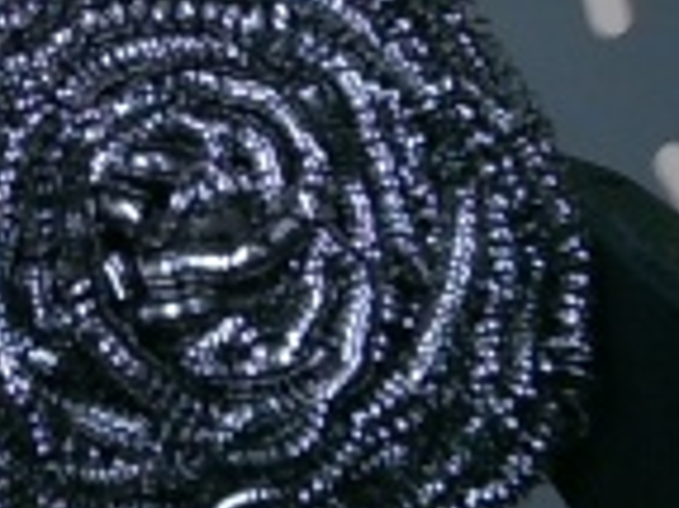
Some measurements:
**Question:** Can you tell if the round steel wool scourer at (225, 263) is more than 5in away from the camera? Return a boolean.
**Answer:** False

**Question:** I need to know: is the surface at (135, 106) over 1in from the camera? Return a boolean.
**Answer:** True

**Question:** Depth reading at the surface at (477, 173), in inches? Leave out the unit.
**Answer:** 3.0

